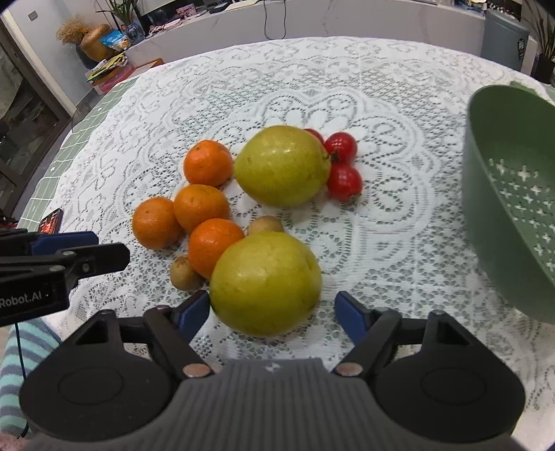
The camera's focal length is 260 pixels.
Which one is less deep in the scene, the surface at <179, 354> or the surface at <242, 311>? surface at <179, 354>
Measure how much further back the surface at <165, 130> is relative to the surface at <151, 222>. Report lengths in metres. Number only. 0.125
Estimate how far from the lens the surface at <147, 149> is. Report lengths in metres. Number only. 0.312
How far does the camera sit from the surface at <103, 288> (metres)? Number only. 0.222
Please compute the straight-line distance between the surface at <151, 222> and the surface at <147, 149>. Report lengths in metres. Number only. 0.172
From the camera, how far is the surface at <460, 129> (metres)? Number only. 0.209
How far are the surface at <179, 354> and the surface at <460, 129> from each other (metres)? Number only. 0.306
